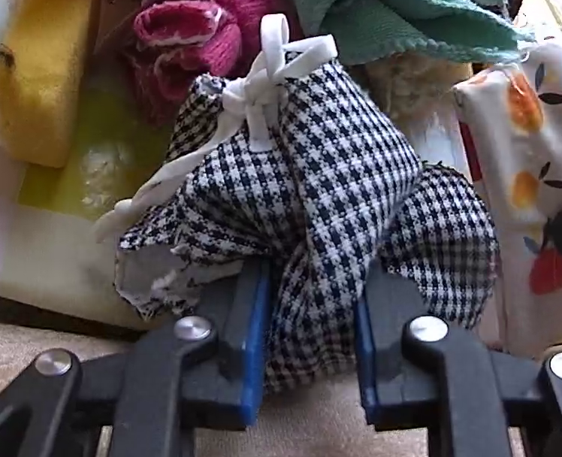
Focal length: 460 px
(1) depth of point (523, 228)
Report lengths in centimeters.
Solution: 14.7 centimeters
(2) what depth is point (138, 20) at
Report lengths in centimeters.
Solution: 12.0 centimeters
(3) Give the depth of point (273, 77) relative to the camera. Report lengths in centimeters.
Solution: 10.2 centimeters
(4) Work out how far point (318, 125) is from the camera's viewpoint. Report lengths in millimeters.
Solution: 98 millimeters
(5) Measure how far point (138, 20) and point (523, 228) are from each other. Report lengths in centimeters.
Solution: 14.3 centimeters
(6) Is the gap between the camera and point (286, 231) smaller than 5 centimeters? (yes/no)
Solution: no
